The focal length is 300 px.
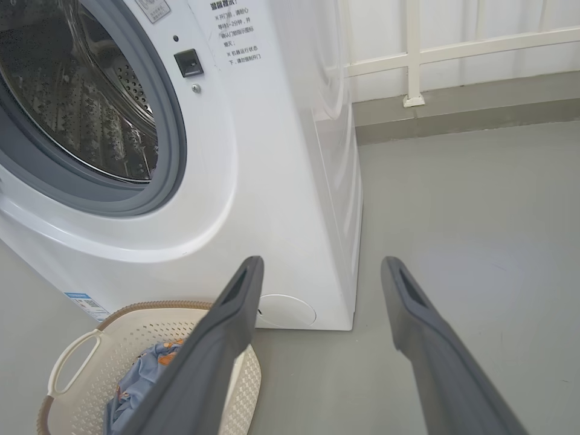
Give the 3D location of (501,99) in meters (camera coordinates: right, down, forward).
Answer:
(0.711, -0.399, 0.945)

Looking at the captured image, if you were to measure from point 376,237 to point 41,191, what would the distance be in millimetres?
622

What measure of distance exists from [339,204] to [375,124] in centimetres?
71.6

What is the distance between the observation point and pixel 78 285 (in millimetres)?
591

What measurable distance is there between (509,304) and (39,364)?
37.80 inches

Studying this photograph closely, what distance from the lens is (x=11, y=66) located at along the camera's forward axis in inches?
17.46

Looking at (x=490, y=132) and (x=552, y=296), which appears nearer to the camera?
(x=552, y=296)

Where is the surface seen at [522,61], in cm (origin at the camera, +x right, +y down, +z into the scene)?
(82.1, -55.1, 97.2)

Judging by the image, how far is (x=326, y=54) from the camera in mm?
404

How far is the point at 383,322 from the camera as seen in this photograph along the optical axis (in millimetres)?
521

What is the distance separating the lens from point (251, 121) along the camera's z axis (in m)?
0.285

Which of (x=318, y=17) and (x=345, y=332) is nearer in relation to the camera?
(x=318, y=17)

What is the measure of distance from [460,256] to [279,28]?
21.67 inches

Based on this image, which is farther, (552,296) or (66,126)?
(66,126)

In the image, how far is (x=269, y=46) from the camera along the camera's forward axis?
0.239 m

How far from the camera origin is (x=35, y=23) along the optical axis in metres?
0.510

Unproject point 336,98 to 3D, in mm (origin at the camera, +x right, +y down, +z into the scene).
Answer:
(73, -186, 463)

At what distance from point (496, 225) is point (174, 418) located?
739mm

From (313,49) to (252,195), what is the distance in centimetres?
18.0

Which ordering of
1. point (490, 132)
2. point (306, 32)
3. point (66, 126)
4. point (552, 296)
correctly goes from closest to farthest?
point (306, 32), point (552, 296), point (66, 126), point (490, 132)

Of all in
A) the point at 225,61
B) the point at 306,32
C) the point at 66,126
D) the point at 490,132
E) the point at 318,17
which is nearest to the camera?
the point at 225,61

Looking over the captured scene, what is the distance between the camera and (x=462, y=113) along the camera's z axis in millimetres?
953

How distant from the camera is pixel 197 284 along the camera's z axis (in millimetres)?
500
